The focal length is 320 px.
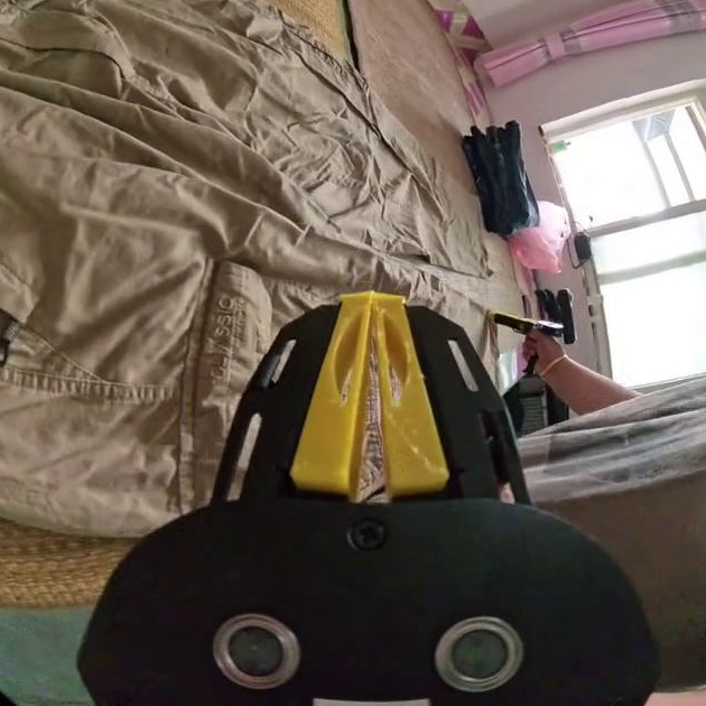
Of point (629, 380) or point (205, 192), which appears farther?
point (629, 380)

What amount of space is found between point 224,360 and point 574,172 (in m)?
2.05

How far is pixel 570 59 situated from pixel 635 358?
183.7 centimetres

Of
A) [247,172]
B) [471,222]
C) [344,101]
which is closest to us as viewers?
[247,172]

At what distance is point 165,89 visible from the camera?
0.554 feet

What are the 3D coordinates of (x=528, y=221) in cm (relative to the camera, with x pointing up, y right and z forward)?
(39.7, 55.4, 83.8)

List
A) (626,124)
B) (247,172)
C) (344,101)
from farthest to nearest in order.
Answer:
(626,124) > (344,101) > (247,172)

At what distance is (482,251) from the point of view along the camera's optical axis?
0.78 meters

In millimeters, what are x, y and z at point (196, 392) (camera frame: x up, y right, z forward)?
(-30, -105, 202)

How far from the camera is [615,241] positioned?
4.283ft

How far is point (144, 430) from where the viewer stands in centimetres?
17.7

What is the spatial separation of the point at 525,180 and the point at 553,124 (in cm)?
107.7

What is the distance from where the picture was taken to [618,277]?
1.34 m

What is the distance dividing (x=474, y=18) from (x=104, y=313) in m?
2.33

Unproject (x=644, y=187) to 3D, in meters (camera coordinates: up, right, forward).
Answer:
(0.841, 1.642, 1.118)

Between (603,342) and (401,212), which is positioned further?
(603,342)

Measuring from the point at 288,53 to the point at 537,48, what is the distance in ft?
6.32

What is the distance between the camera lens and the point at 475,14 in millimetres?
1057

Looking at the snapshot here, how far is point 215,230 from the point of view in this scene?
197 mm

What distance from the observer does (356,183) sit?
37.5 cm

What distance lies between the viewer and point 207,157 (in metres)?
0.20

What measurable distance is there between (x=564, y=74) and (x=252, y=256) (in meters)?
2.20

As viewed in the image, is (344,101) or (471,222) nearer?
(344,101)
